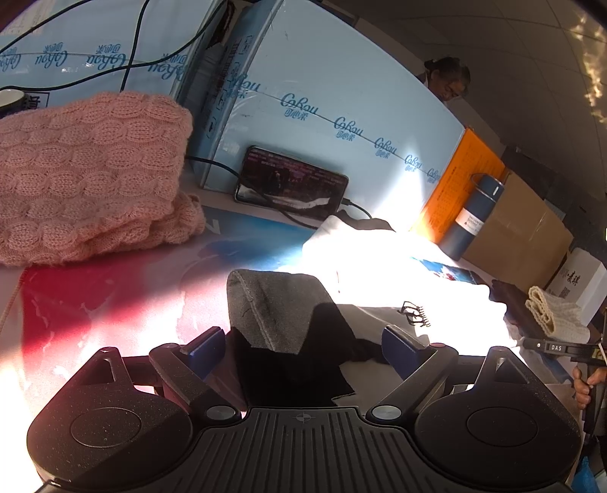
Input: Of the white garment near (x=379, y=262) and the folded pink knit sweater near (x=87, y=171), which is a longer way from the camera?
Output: the white garment
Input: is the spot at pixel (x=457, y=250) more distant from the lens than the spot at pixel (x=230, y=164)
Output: yep
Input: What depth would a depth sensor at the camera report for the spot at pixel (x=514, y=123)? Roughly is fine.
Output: 326 centimetres
